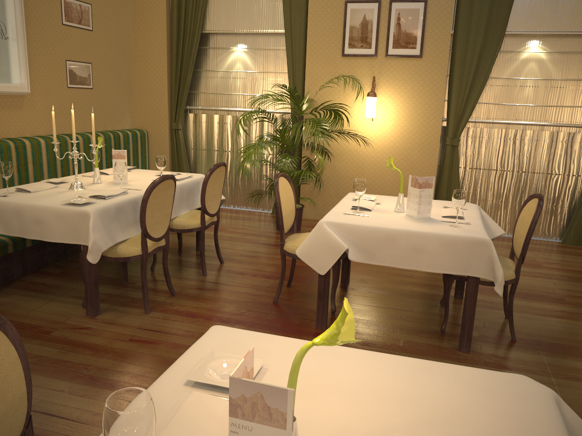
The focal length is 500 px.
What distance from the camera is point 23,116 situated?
4.98 m

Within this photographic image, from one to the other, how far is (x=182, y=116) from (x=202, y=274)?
3.15m

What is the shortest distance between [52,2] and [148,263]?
2.97 metres

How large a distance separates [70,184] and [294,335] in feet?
7.30

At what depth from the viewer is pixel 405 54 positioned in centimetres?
576

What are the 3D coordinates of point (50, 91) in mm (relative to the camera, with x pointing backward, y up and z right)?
(-5301, 1330, -2531)

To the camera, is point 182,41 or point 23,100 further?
point 182,41

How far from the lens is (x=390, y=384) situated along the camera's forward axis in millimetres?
1345

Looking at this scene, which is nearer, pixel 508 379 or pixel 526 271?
pixel 508 379

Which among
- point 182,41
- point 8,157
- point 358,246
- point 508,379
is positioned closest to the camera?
point 508,379

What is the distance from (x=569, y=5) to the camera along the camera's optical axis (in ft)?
17.5

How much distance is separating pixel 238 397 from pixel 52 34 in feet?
18.0

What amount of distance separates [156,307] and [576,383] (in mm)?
2693

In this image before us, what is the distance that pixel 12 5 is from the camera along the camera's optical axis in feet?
15.6

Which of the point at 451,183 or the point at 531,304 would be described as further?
the point at 451,183

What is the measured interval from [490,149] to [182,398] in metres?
5.48

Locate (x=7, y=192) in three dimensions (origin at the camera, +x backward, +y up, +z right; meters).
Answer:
(-3.59, 0.18, -2.02)

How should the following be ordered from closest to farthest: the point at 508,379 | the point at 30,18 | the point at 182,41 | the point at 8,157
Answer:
the point at 508,379
the point at 8,157
the point at 30,18
the point at 182,41

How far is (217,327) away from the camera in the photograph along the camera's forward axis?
1.63m

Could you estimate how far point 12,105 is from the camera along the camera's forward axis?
4844mm

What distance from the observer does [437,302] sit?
391cm

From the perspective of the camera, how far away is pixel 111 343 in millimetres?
3070

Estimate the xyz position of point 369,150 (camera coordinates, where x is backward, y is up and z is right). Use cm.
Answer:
(-611, 82, 95)
